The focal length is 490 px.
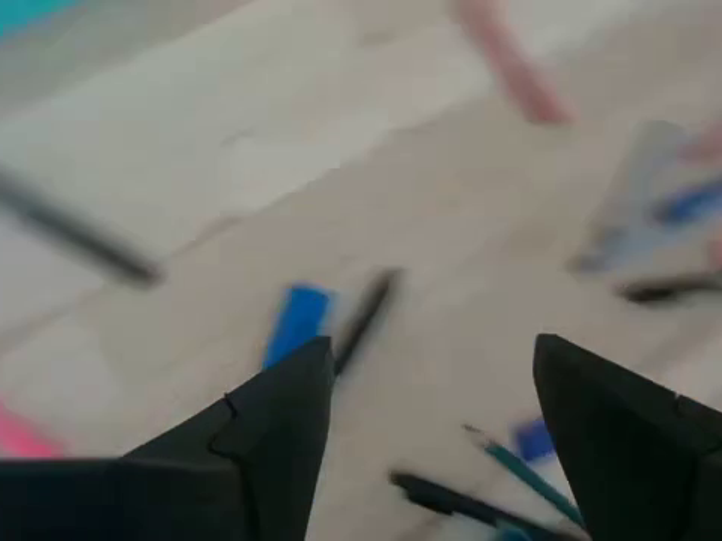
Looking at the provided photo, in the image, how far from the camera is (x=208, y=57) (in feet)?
0.813

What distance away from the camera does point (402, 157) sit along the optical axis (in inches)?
10.32

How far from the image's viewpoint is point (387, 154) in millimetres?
261

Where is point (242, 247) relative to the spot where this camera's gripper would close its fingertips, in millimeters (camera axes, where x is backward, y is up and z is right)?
(-141, 32, -76)

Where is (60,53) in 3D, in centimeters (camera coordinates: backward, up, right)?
(-23.8, 10.3, -14.1)

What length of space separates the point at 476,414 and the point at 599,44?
0.751 feet

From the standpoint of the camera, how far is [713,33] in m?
0.293

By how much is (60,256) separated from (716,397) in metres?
0.381

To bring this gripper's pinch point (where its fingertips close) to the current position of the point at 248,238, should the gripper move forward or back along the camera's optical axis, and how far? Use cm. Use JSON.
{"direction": "forward", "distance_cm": 14.2}

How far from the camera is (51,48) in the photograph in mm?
237

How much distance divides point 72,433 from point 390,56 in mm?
247

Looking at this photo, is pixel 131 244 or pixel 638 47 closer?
pixel 131 244

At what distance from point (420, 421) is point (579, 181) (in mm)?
166

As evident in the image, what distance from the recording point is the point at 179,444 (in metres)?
0.062

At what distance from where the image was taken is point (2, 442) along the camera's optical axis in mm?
233

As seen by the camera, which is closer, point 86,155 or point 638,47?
point 86,155

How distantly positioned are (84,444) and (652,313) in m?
0.318

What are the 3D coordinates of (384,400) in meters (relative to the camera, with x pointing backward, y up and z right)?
(-0.260, -0.070, 0.013)

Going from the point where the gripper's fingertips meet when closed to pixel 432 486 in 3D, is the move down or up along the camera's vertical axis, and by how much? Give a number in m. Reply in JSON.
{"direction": "down", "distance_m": 0.097}

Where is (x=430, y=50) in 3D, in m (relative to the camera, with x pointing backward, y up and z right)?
(-0.265, 0.121, 0.039)

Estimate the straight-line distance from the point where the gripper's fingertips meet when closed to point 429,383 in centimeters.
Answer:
16.2

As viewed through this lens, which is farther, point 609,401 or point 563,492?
point 563,492

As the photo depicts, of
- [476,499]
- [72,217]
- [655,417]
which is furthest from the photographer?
[476,499]

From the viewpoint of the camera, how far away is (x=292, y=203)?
25.4 cm

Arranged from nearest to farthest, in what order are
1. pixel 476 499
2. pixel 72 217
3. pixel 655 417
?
pixel 655 417
pixel 72 217
pixel 476 499

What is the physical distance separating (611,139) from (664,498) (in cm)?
26.8

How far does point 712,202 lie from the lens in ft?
0.957
